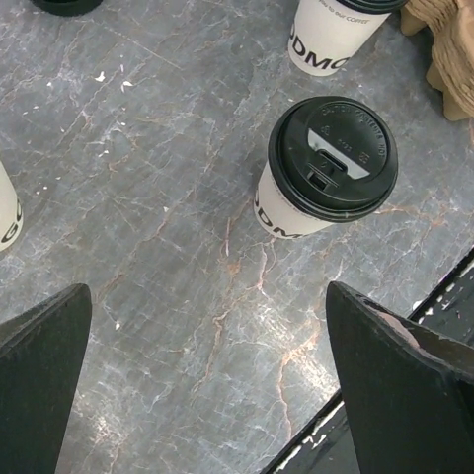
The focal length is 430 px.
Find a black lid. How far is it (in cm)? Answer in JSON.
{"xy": [332, 140], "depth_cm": 28.0}
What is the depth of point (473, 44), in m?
0.37
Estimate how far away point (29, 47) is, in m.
0.39
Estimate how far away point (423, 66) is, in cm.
45.8
